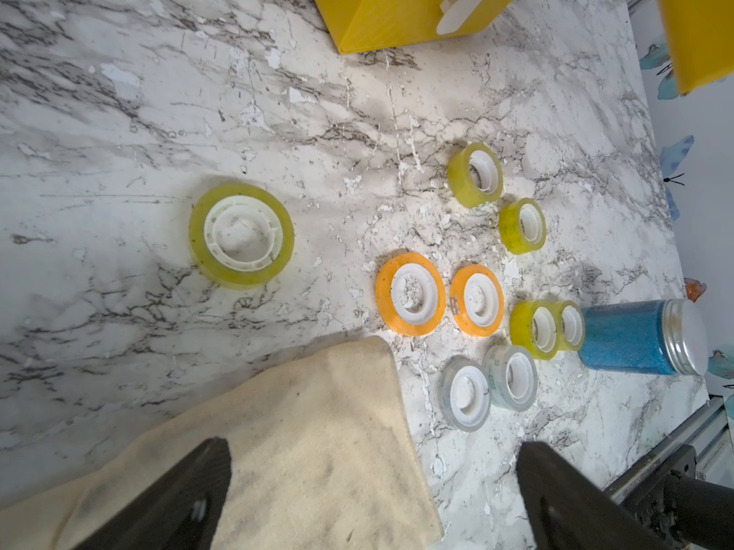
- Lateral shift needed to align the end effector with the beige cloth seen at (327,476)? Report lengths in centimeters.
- Left by 2.4 cm.
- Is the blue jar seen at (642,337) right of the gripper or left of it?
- Right.
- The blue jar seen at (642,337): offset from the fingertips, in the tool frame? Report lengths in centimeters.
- Right by 23.8 cm, down by 7.6 cm, forward by 15.9 cm.
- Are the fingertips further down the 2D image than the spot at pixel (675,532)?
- No.
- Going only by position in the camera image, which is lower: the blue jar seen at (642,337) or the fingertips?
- The fingertips.
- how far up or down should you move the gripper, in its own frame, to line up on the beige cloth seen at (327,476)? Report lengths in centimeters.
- Down by 7.2 cm.
